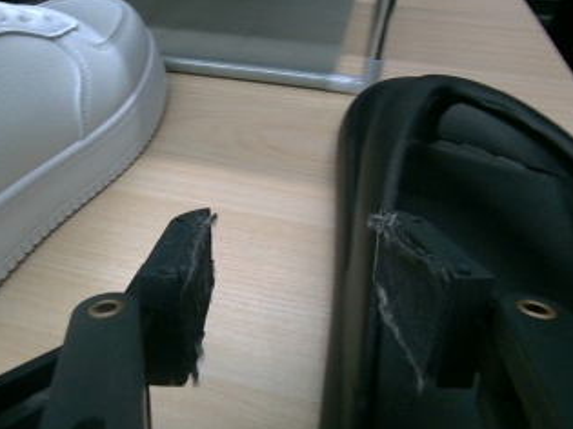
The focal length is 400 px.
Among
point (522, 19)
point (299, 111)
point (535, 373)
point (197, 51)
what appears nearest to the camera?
point (535, 373)

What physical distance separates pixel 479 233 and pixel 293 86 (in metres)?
0.167

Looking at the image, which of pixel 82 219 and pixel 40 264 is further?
pixel 82 219

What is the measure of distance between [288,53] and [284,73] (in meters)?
0.033

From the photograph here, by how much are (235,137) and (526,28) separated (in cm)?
32.1

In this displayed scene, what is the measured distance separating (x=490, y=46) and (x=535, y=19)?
0.097 meters

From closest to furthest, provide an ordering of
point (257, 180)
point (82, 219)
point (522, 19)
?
point (82, 219) < point (257, 180) < point (522, 19)

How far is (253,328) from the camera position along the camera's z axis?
153mm

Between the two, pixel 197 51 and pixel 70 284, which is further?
pixel 197 51

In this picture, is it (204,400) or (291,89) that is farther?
(291,89)

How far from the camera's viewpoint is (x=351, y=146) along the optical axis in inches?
8.10

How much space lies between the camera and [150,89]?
23.0 cm

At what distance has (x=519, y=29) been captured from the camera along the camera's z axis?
38.0 centimetres

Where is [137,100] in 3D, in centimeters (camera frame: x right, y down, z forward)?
(-8.4, -6.4, 21.5)

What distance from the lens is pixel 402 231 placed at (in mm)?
90

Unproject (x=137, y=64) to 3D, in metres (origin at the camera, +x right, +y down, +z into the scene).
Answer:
(-0.087, -0.087, 0.222)

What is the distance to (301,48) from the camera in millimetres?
318

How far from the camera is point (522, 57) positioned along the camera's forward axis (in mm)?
340

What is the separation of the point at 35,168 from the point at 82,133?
1.13 inches

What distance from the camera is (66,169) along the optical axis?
0.174 meters

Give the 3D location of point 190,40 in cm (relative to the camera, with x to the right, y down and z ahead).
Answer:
(-8.1, -14.5, 32.4)

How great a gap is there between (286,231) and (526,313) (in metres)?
0.129

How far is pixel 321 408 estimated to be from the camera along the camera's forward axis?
0.438 feet
